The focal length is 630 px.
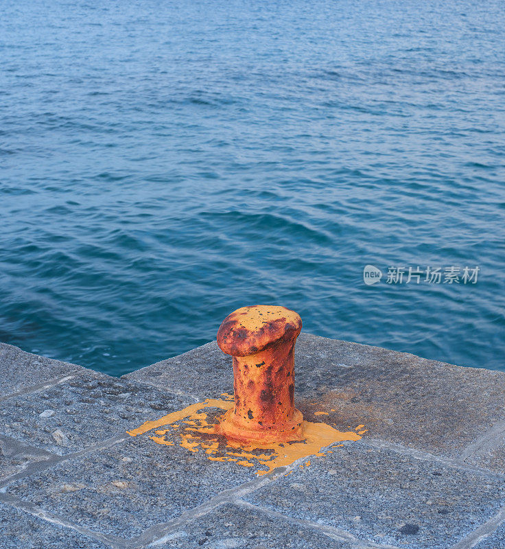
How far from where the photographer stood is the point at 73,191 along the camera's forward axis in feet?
35.3

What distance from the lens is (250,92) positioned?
59.4ft

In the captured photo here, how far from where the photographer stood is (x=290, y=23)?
3694 centimetres

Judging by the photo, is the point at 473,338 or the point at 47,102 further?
the point at 47,102

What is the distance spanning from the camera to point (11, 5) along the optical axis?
51.2 metres

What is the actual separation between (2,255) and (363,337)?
495cm

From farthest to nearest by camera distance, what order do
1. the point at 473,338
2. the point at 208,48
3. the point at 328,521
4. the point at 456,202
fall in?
the point at 208,48
the point at 456,202
the point at 473,338
the point at 328,521

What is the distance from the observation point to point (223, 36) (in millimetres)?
31062

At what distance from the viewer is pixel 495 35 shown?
94.5 feet

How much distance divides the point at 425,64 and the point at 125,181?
47.1 feet

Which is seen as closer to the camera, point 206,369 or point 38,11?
point 206,369

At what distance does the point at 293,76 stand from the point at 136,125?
23.2 feet

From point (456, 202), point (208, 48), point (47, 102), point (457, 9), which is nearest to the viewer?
point (456, 202)

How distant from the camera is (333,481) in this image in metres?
2.47

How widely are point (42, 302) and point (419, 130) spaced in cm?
992

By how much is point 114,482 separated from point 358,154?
10.9 meters

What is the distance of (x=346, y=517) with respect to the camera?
2.22 metres

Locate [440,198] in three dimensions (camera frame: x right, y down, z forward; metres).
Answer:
(3.01, -1.21, 10.03)

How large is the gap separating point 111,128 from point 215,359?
1229cm

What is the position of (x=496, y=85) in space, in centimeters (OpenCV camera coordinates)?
(700, -543, 1805)

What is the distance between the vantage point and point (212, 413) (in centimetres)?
313

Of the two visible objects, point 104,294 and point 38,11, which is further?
point 38,11

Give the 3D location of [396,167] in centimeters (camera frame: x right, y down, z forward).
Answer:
(269, -201, 1177)
